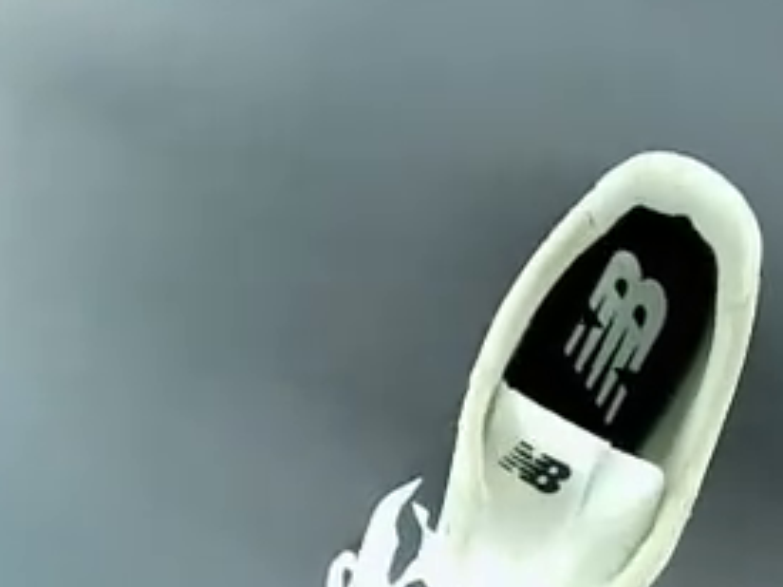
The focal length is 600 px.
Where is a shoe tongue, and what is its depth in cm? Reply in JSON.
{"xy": [570, 502], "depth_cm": 15.9}
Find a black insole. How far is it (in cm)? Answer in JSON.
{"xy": [607, 351], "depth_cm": 21.8}
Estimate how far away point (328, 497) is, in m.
0.283
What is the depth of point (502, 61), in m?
0.267
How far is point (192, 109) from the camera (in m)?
0.311
